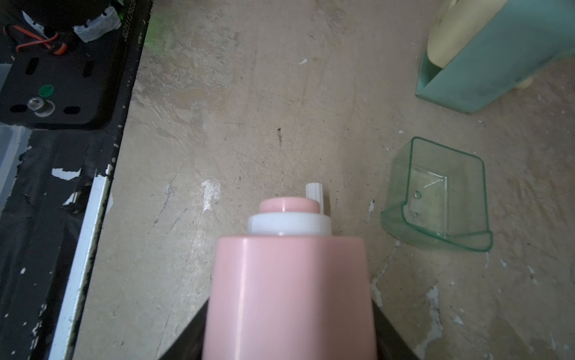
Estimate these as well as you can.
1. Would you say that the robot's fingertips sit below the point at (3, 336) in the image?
no
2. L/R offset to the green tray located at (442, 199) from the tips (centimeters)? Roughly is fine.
12 cm right
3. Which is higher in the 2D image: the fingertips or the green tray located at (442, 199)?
the green tray located at (442, 199)
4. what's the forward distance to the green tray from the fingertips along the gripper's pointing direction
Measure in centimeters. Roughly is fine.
7 cm
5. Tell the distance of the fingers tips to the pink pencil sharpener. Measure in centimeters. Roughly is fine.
4 cm
